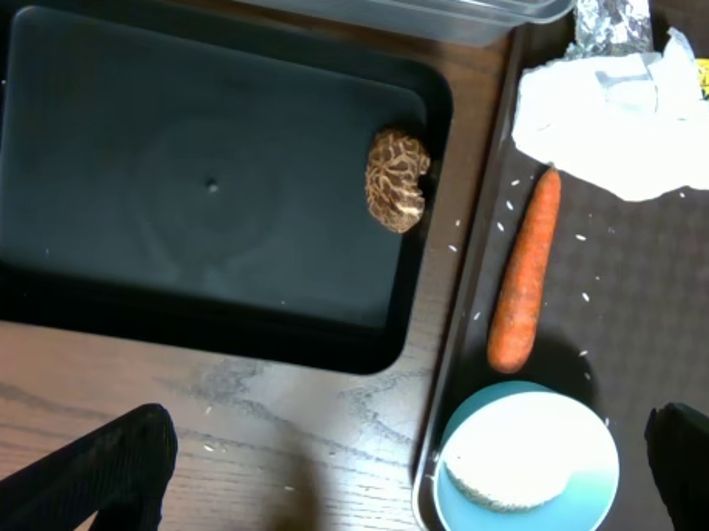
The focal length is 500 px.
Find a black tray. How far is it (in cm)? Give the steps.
Location: (152, 127)
Opposite edges: (149, 339), (199, 11)
Apparent span = √((199 − 149)² + (339 − 11)²) = 332 px
True span ≈ 19.8 cm
Distance from the camera = focal length × true span ÷ apparent span = 500 × 19.8 ÷ 332 = 29.8 cm
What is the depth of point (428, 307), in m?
0.339
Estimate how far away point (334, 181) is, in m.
0.320
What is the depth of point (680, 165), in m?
0.320
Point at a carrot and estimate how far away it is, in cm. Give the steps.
Location: (519, 304)
Opposite edges: (503, 373), (551, 168)
Apparent span = √((551 − 503)² + (373 − 168)²) = 211 px
True span ≈ 13.5 cm
Distance from the camera = focal length × true span ÷ apparent span = 500 × 13.5 ÷ 211 = 32.0 cm
